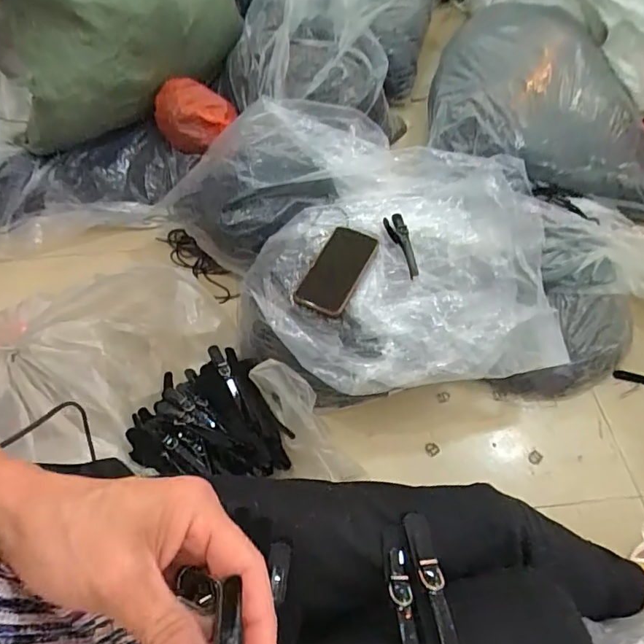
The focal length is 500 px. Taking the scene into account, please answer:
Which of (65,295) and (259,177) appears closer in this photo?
(65,295)

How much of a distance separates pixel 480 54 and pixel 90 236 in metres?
1.007

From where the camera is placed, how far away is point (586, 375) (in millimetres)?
851

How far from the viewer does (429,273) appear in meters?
0.796

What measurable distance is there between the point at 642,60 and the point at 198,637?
1.564m

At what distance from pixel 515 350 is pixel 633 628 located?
14.16 inches

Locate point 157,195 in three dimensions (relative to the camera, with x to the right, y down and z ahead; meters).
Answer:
(-0.345, -0.261, 1.046)

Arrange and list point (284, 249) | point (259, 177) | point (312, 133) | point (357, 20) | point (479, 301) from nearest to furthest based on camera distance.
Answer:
point (479, 301)
point (284, 249)
point (259, 177)
point (312, 133)
point (357, 20)

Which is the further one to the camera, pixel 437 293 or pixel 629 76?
pixel 629 76

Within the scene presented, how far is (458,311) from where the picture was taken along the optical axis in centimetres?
74.6

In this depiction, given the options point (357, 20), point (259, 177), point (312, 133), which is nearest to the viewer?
point (259, 177)

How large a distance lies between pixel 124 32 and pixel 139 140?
0.243 m

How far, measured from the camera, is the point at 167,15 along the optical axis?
3.046 feet

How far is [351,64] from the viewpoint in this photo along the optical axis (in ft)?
3.842

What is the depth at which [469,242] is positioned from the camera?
0.827 m

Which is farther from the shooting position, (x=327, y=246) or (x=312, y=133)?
(x=312, y=133)

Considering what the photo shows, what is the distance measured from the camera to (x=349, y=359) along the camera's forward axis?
2.317 feet

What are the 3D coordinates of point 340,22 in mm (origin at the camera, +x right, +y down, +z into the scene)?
(39, -678, 1190)

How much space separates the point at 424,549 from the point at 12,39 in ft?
3.859

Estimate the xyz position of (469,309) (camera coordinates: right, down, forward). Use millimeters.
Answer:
(216, -15, 747)

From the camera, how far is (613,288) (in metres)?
0.875

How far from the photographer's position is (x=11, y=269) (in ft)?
3.330

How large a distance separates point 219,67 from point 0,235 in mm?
632
